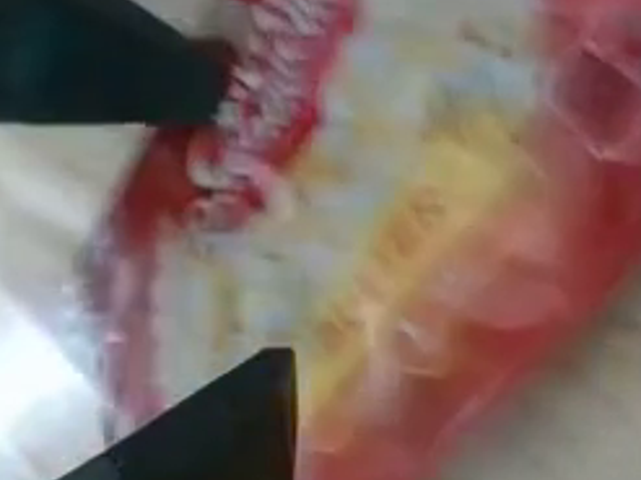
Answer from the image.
Q: In this picture, how far from the camera is pixel <144, 180> (cm)?
A: It's roughly 19.8 cm from the lens.
Q: Is pixel <603, 133> less than 5 cm out from the lens?
A: no
Q: From where this photo was taken, how far away is pixel <356, 162> (cm)?
A: Estimated at 14.9 cm.
Q: From where the camera sits, does pixel <203, 450> lie nearer than pixel <538, 416>?
A: yes
Q: Please determine how far apart pixel <450, 185> and pixel <203, 450> are. Answer in cm.
A: Close to 7.0 cm.
Q: Can you measure pixel <144, 180> to pixel <356, 162> (cm)?
A: Just about 6.8 cm.
Q: Is pixel <605, 22> more distant from the camera than 20 cm?
A: no
Q: How far back from the lens is pixel <450, 185> (cm)?
A: Around 13.3 cm.
